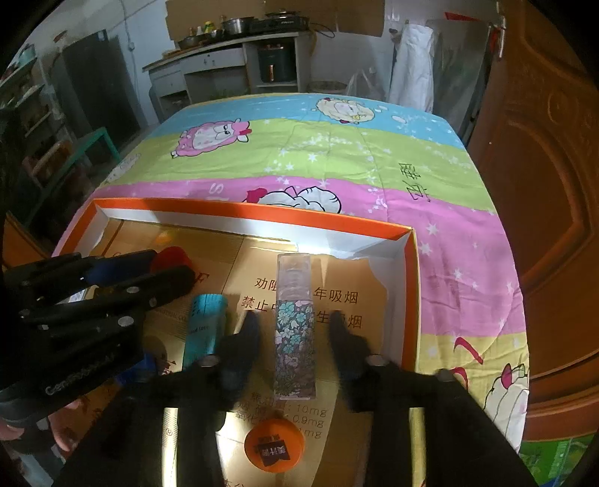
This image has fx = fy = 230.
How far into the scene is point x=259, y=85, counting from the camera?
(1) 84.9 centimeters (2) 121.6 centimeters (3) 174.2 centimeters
2
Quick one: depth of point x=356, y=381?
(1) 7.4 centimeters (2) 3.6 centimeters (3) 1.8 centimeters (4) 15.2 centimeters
1
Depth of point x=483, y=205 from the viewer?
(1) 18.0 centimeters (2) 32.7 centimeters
1
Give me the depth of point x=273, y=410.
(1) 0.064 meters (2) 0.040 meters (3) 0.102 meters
3
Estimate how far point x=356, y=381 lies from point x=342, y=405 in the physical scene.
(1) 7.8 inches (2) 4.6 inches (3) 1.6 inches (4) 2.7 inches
3
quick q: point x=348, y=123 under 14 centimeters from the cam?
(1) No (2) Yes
1
